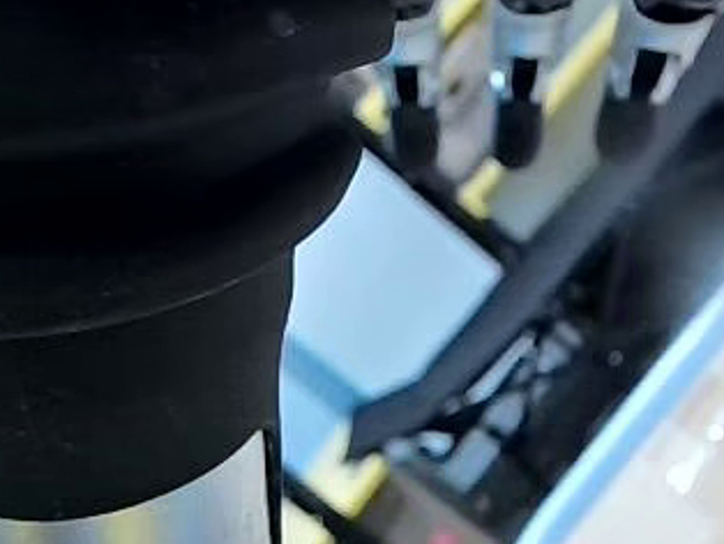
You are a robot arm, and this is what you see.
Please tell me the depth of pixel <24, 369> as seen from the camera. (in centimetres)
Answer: about 7 cm
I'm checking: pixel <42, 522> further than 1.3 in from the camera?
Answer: yes
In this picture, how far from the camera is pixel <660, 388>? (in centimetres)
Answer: about 37 cm
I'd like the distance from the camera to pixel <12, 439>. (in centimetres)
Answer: about 7 cm
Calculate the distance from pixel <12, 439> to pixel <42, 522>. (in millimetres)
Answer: about 12 mm
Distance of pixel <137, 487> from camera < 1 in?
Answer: no
